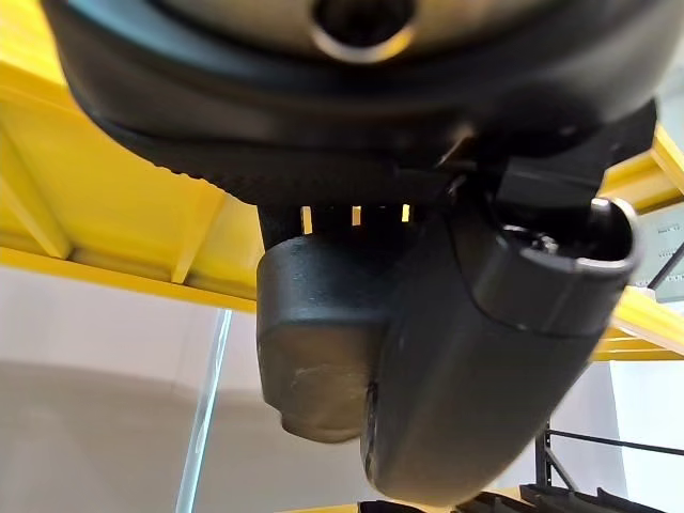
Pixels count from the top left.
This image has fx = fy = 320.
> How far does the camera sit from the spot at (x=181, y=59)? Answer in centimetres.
4.7 centimeters
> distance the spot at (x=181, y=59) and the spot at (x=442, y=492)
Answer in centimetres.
11.2 centimeters
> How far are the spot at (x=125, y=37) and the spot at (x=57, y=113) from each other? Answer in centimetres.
9.7 centimeters
